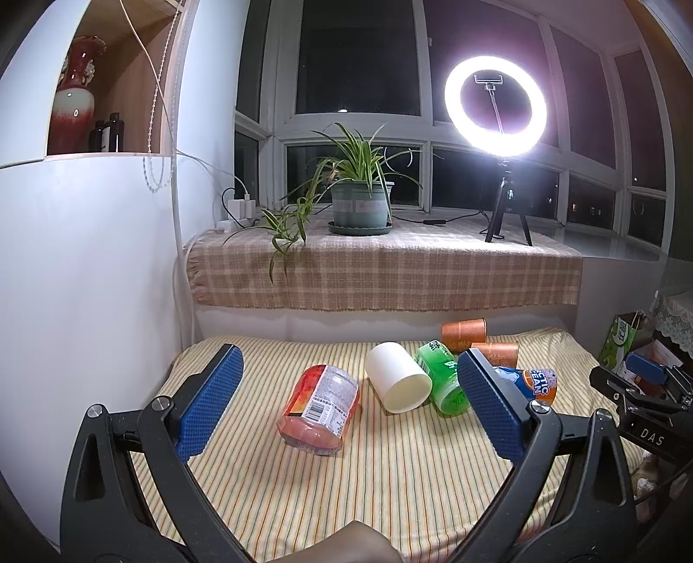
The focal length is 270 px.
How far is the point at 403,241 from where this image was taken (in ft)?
1.723

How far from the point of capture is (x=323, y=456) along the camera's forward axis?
27.1cm

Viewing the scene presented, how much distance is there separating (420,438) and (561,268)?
507 millimetres

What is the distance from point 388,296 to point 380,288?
0.86 inches

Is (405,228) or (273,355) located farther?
(405,228)

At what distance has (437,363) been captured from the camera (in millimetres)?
364

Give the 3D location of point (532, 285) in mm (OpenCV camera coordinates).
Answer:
(415, 25, 498)

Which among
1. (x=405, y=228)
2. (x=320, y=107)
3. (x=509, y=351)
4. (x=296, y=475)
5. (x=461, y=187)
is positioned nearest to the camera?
(x=296, y=475)

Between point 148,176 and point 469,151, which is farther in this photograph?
point 469,151

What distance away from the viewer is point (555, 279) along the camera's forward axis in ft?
1.613

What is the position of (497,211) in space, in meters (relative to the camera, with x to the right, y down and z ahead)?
(0.339, -0.144, 0.527)

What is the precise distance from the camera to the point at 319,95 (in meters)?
1.033

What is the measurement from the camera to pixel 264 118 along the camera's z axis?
39.55 inches

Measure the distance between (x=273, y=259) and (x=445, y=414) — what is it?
0.396 meters

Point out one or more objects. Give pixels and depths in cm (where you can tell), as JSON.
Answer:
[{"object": "blue-and-orange cup", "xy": [530, 381], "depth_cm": 29.4}, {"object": "tripod", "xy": [496, 108], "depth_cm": 47.1}, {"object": "green cup", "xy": [443, 376], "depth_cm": 33.5}, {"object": "shelf", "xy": [124, 154]}, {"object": "potted plant", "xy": [359, 203], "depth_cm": 55.1}, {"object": "striped cloth", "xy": [390, 476], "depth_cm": 24.0}]

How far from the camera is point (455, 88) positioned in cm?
48.3

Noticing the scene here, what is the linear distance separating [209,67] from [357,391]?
0.784 meters

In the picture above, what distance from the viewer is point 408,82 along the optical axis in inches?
39.25
